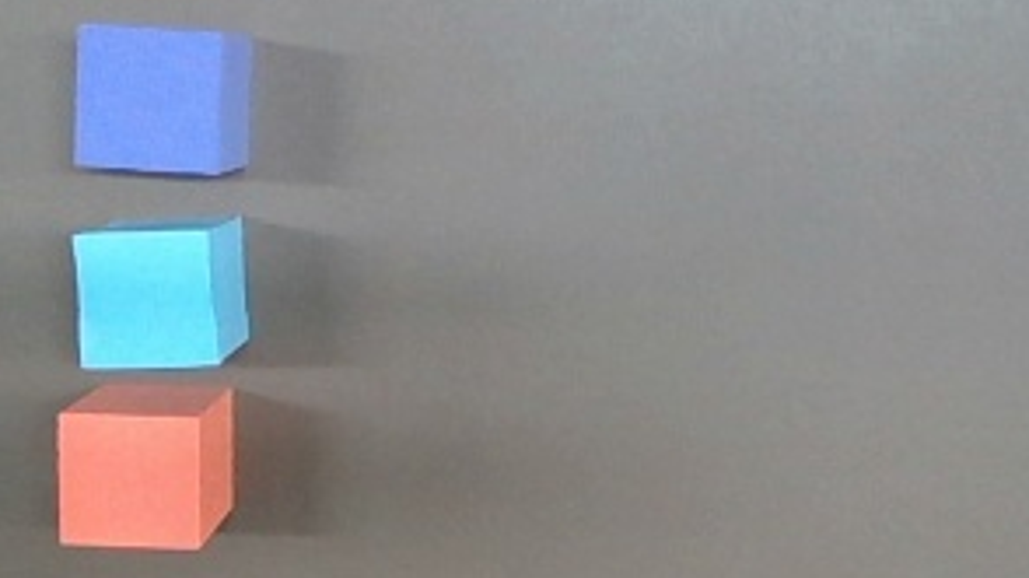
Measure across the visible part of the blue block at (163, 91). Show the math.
Real size ≈ 6.0 cm
Edges: (160, 173), (166, 30)
Size in the image = sqrt((166 - 160)^2 + (173 - 30)^2) = 143 px
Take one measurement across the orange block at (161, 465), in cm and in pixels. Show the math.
Real size ≈ 7.7 cm
Edges: (61, 465), (236, 465)
Size in the image = 236 - 61 = 175 px
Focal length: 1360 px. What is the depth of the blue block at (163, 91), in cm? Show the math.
Depth = focal length * real size / size in the image = 1360 * 6.0 / 143 = 57.1 cm
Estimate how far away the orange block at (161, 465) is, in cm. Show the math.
Depth = focal length * real size / size in the image = 1360 * 7.7 / 175 = 59.8 cm
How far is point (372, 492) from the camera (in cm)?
65.8
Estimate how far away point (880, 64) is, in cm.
63.4
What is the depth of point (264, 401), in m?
0.649
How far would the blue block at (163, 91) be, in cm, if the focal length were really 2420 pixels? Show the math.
Depth = focal length * real size / size in the image = 2420 * 6.0 / 143 = 101.5 cm
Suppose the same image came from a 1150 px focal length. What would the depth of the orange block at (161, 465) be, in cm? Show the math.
Depth = focal length * real size / size in the image = 1150 * 7.7 / 175 = 50.6 cm
